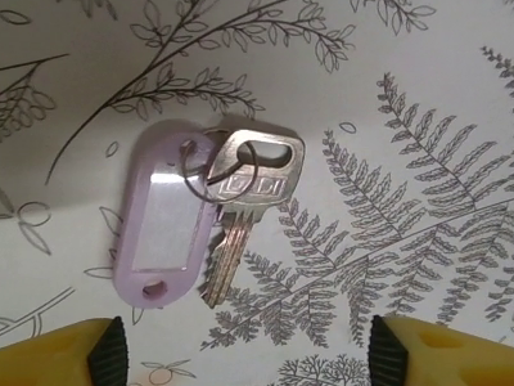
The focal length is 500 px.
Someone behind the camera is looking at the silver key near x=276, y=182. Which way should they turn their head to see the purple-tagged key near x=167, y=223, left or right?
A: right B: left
B
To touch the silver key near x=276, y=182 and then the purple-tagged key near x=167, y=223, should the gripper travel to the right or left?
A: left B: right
A
